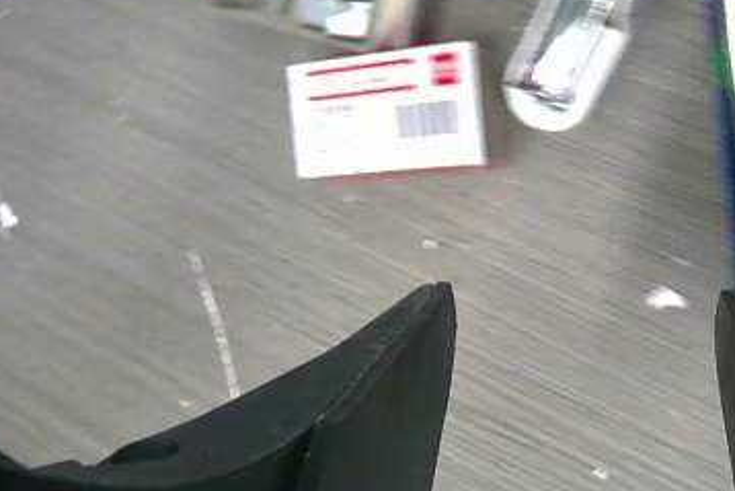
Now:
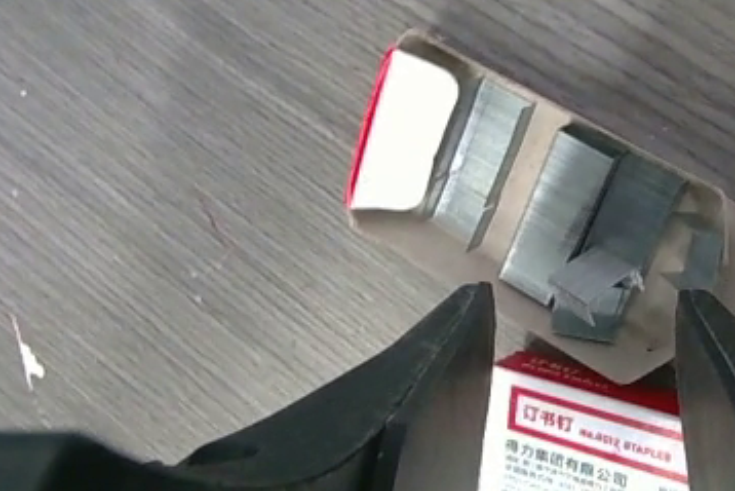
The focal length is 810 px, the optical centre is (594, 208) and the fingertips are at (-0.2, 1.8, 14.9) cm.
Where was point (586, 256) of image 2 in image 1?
out of view
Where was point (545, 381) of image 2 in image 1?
[323, 61]
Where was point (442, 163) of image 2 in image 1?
out of view
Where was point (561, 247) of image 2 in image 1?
out of view
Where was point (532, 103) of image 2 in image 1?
out of view
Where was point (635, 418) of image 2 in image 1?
[377, 61]
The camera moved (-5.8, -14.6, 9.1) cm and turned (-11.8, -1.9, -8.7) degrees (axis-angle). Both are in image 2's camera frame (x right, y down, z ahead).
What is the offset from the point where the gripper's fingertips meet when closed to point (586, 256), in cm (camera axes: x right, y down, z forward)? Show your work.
In image 1: out of view, so can't triangulate
Depth ≈ 15.9 cm
Right of the camera = (x - centre x) * depth / focal length = (586 - 594) * 15.9 / 810 = -0.2 cm
Down from the camera = (y - centre y) * depth / focal length = (256 - 208) * 15.9 / 810 = 0.9 cm
Offset = (right, down, depth) - fingertips = (-0.2, 0.9, 15.9) - (-0.2, 1.8, 14.9) = (0.0, -0.9, 1.0) cm
Between the fingers? maybe
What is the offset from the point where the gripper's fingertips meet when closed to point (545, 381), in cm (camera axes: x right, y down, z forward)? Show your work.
In image 1: (323, 61)
Lens distortion: small
Corrected for the turn = (323, 61) rotated by (11.8, 1.9, 8.7) degrees = (375, -158)
Disparity in y = -158 - 381 = -539 px
Pixels from centre = -158 - 208 = -366 px
Depth = (focal length * move down - pixels from centre * move ahead) / disparity = (810 * (-14.6) - (-366) * 9.1) / (-539) = (-11826 - (-3330.6)) / (-539) = -8495.4 / (-539) = 15.8 cm
Right of the camera = (x - centre x) * depth / focal length = (545 - 594) * 15.8 / 810 = -1.0 cm
Down from the camera = (y - centre y) * depth / focal length = (381 - 208) * 15.8 / 810 = 3.4 cm
Offset = (right, down, depth) - fingertips = (-1.0, 3.4, 15.8) - (-0.2, 1.8, 14.9) = (-0.8, 1.6, 0.9) cm
Between the fingers? maybe
